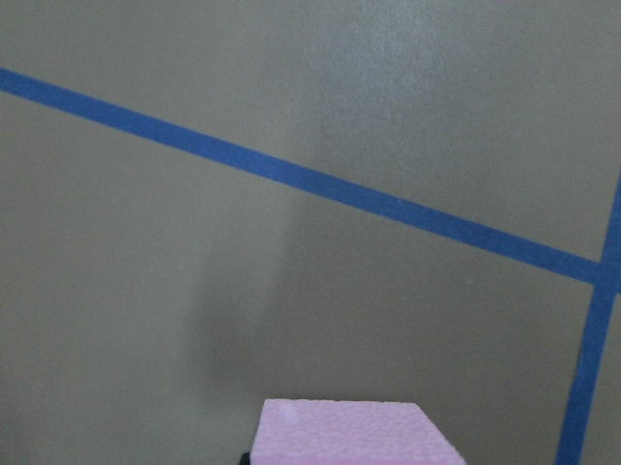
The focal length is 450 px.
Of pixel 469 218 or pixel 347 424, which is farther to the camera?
pixel 469 218

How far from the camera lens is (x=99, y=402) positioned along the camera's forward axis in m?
0.191

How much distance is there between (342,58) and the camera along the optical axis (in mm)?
207

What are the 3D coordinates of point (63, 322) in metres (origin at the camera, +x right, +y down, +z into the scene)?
(-0.108, 0.040, 0.196)

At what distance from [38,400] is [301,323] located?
118 mm

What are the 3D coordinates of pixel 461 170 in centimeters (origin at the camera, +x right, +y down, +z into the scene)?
(6.7, -2.7, 20.0)

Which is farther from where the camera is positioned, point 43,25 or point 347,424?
point 43,25

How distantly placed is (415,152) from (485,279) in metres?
0.064

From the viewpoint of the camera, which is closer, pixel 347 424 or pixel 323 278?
pixel 347 424

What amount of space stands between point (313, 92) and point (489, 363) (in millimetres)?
143

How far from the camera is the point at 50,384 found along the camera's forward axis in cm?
19.2

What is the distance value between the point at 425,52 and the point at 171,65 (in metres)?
0.118

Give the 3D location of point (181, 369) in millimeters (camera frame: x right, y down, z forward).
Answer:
(-55, 60, 192)

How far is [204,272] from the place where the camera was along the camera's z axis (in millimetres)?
197

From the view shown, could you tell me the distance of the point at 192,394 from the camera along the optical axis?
19.1cm

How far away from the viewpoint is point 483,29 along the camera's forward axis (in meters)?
0.207

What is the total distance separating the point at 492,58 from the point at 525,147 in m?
0.044

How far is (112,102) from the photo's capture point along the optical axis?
0.673ft

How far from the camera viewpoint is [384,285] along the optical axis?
197 millimetres

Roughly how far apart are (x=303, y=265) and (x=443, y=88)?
4.07 inches

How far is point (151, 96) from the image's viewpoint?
0.205 metres
